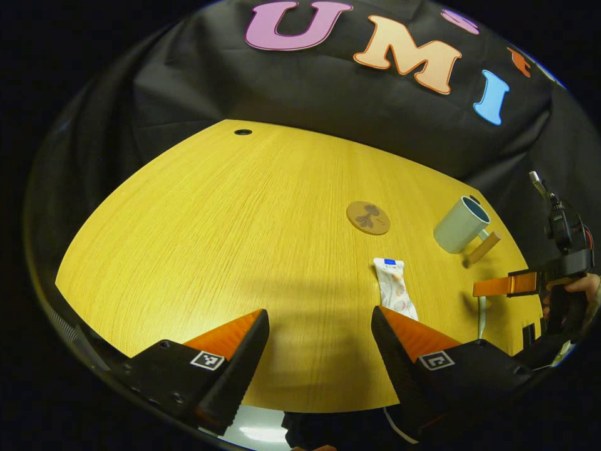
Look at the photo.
* **the spot at pixel 208,311 depth estimate:** 18 cm
* **depth reading for the spot at pixel 314,332:** 18 cm
* **farther item, the spot at pixel 436,240 vs the spot at pixel 493,234:** The spot at pixel 436,240
* **depth at the spot at pixel 330,210:** 32 cm
* **depth reading for the spot at pixel 464,309:** 21 cm
* **distance from camera to the spot at pixel 196,136:** 45 cm
